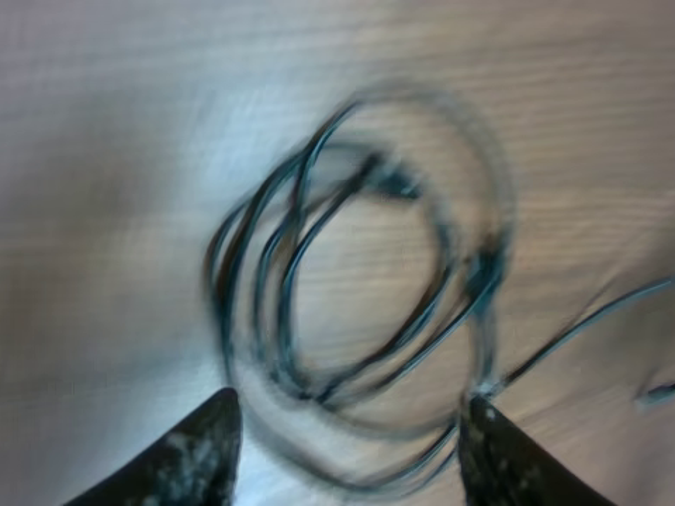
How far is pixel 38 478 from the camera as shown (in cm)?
24.2

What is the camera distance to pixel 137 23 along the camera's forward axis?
0.224 metres

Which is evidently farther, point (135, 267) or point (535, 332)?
point (535, 332)

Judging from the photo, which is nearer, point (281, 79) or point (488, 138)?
point (281, 79)

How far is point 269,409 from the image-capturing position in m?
0.279

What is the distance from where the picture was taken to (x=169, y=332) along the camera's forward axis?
25.3cm

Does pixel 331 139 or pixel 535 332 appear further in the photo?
pixel 535 332

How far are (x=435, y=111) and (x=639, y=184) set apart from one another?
19.8 cm

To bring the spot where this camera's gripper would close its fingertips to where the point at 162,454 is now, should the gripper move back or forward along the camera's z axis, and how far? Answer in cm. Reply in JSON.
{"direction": "back", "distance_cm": 2.9}

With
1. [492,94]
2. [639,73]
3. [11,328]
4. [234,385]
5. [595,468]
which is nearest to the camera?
[11,328]

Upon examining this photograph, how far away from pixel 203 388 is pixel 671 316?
399mm

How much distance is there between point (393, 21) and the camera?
0.267 m

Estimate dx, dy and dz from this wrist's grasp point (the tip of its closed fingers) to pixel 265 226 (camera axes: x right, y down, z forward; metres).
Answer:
(-0.044, -0.049, 0.166)

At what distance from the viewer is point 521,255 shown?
1.067 ft

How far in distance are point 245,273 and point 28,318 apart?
0.107 m

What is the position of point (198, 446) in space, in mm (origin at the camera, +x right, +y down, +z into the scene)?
(-21, 30, 71)

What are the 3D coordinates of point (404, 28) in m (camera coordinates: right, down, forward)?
(0.040, -0.134, 0.270)

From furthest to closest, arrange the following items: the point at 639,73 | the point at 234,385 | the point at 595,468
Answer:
the point at 595,468, the point at 639,73, the point at 234,385

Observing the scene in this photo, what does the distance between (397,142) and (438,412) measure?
190 mm

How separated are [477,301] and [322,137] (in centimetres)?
15.7

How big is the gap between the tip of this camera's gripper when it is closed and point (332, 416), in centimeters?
21.2

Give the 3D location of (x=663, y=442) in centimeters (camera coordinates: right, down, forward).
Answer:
(31.1, 18.1, 41.8)

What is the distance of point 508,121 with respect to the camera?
0.997 ft

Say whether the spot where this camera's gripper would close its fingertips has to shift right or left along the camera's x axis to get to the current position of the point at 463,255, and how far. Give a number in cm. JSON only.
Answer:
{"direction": "right", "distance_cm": 8.3}

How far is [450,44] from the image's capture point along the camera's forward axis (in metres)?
0.281

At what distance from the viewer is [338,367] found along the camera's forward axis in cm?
29.0

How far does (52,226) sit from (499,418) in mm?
226
